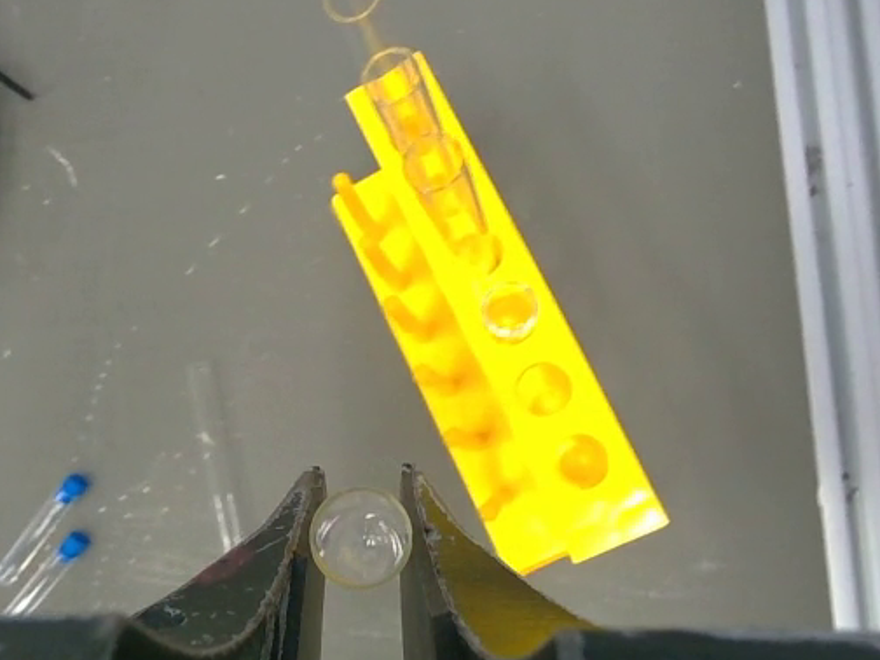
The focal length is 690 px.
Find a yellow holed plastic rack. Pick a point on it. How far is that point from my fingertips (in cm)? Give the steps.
Where the fingertips would meet: pixel (366, 488), depth: about 14.9 cm
Yellow holed plastic rack: pixel (549, 467), depth: about 27.0 cm
Ahead = object depth - fingertip depth = 27.0 - 14.9 = 12.1 cm
Right of the fingertips: about 6.9 cm
Down from the fingertips: about 0.8 cm
Distance = sqrt(ahead^2 + right^2 + down^2) = sqrt(12.1^2 + 6.9^2 + 0.8^2) = 14.0 cm
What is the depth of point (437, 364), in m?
0.37
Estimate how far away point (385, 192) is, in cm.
38.2
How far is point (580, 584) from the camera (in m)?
0.35
